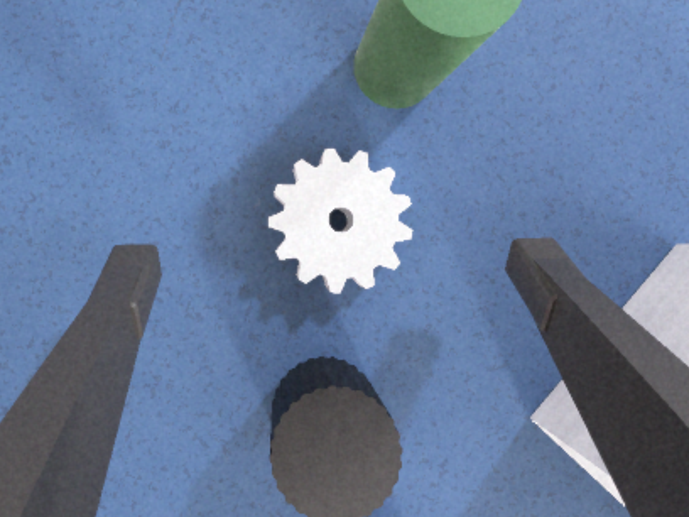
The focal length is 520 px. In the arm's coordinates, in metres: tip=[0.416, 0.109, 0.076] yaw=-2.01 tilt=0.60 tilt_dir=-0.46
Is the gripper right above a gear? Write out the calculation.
Gear: at (365, 220)
Going straight down, the gripper lands at: (329, 255)
Offset right in the image: about 0.008 m
Offset up in the image: about 0.008 m
Image right, in the arm's axes = (cos(yaw), sin(yaw)) = (cos(-2.01), sin(-2.01)) = (-0.425, -0.905)
Image up, in the arm's axes = (-sin(yaw), cos(yaw)) = (0.905, -0.425)
Move = offset right * image right + offset up * image up = 0.008 * (-0.425, -0.905) + 0.008 * (0.905, -0.425) = (0.004, -0.011) m
Target = tip + move = (0.416, 0.109) + (0.004, -0.011) = (0.420, 0.098) m
Distance to move = sqrt(0.004^2 + (-0.011)^2) = 0.012 m
Lined up (within 0.02 m)? 0.012 < 0.02, so yes
